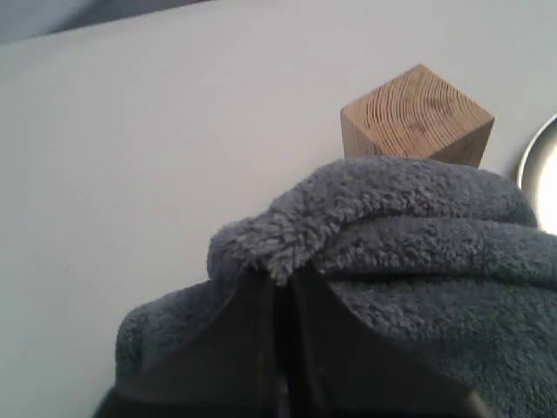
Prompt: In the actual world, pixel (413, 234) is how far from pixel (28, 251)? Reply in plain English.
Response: Around 43.9 centimetres.

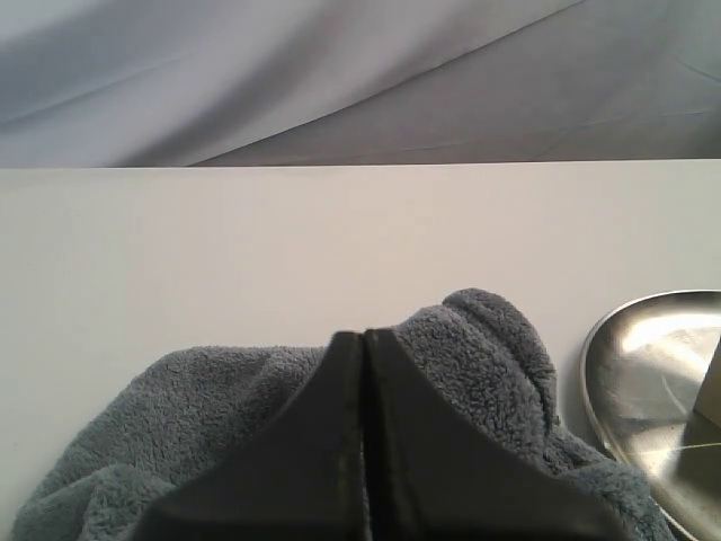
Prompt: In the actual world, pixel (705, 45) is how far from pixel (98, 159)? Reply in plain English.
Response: Around 117.2 centimetres.

